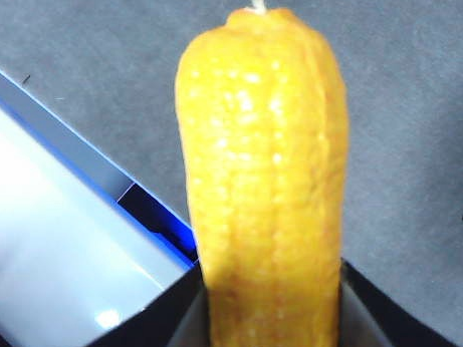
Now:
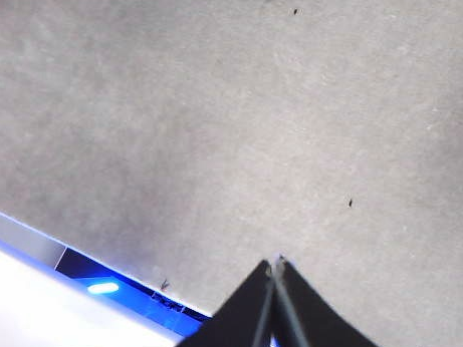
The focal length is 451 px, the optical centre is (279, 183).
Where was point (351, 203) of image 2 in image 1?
out of view
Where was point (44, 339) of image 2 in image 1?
[103, 282]
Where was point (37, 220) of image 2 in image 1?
[122, 157]
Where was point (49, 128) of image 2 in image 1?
[155, 65]
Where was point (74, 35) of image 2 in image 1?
out of view
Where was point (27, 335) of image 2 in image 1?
[86, 273]
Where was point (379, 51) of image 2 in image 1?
out of view
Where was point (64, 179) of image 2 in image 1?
[159, 120]
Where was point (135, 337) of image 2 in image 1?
hidden
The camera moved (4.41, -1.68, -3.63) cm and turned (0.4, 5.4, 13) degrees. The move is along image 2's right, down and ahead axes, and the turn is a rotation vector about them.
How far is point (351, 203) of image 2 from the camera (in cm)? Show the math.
Match in image 1: out of view, so can't triangulate
Estimated depth ≈ 37.0 cm
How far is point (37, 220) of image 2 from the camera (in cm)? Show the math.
Match in image 1: (122, 157)
Lens distortion: small
Corrected for the turn = (122, 157) rotated by (-0.4, -5.4, -13) degrees = (71, 201)
Shift in x = 71 - 37 = 34 px
Pixels from centre = 71 - 279 = -208 px
Depth = (focal length × move right - pixels from centre × move ahead) / shift = (451 × 4.41 - (-208) × (-3.63)) / 34 = (1988.91 - 755.04) / 34 = 1233.87 / 34 = 36.3 cm
